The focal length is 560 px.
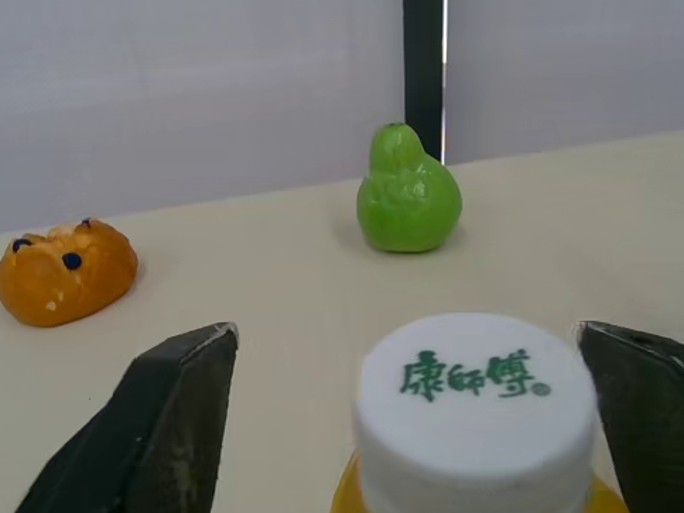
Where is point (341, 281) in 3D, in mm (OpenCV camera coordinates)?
(0, 17, 369)

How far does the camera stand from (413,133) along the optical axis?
380 millimetres

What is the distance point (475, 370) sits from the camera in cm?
7.4

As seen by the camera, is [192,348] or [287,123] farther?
[287,123]

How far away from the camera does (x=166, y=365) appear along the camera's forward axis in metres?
0.08

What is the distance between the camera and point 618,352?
0.08 meters

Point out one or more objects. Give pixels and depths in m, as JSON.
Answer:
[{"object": "white-capped bottle", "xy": [474, 414], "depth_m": 0.068}]

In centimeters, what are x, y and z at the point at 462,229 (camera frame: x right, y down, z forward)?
(9.1, -2.0, 41.8)

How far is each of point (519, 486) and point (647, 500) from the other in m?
0.02

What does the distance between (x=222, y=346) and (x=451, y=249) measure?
0.32m

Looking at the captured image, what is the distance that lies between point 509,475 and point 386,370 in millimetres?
21

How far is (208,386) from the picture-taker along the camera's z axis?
81 millimetres

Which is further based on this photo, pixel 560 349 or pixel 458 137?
pixel 458 137

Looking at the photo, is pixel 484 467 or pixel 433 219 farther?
pixel 433 219

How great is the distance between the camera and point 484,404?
0.07 meters

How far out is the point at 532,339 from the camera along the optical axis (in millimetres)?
80

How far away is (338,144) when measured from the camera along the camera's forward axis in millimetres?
666

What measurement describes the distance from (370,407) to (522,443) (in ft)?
0.06
